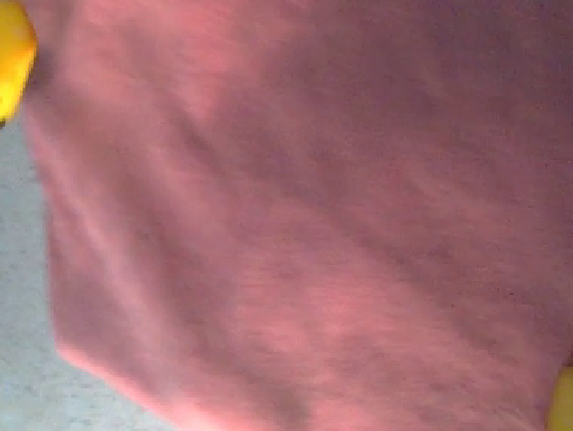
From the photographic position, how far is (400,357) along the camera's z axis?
137mm

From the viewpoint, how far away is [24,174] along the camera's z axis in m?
0.304

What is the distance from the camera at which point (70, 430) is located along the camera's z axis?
0.330m

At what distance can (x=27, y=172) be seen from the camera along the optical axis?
0.990 ft

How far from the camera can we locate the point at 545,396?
0.116 m

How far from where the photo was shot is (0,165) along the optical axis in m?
0.323

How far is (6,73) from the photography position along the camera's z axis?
0.167m

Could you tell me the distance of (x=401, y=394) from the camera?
0.139m

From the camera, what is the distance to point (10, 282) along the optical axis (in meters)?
0.349
